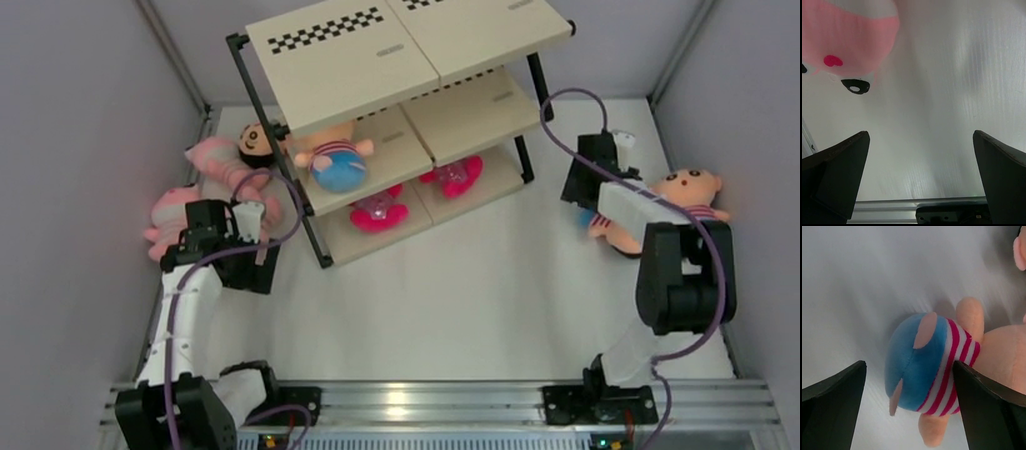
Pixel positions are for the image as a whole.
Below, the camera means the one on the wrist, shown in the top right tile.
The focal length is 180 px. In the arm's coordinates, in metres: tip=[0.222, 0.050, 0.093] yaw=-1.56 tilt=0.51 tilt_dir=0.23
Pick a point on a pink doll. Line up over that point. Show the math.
Pink doll: pixel (828, 37)
Going straight down, the gripper lands at: (928, 104)
Offset right in the picture: about -0.065 m
Offset up in the picture: about 0.076 m
Picture right, in the arm's axes = (cos(yaw), sin(yaw)) = (cos(-1.56), sin(-1.56)) = (0.011, -1.000)
Picture up, in the arm's axes = (-sin(yaw), cos(yaw)) = (1.000, 0.011)
Move = offset right * picture right + offset up * picture up = -0.065 * (0.011, -1.000) + 0.076 * (1.000, 0.011) = (0.075, 0.066) m
Target = tip + move = (0.222, 0.050) + (0.075, 0.066) = (0.297, 0.116) m
Length of the move = sqrt(0.075^2 + 0.066^2) = 0.100 m
Lined up already (within 0.02 m)? 0.100 >= 0.02, so no
